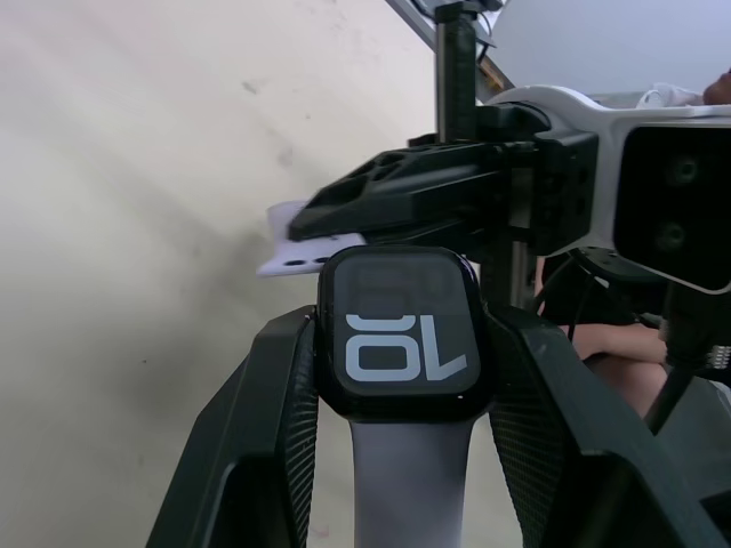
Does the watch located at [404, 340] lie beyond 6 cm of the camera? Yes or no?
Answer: yes
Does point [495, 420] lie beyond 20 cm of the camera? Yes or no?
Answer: no
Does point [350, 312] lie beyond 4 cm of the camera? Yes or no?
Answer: yes
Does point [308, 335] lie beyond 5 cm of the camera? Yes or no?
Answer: yes
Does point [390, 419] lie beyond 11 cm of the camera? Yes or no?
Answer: no
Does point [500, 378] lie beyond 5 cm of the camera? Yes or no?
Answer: yes
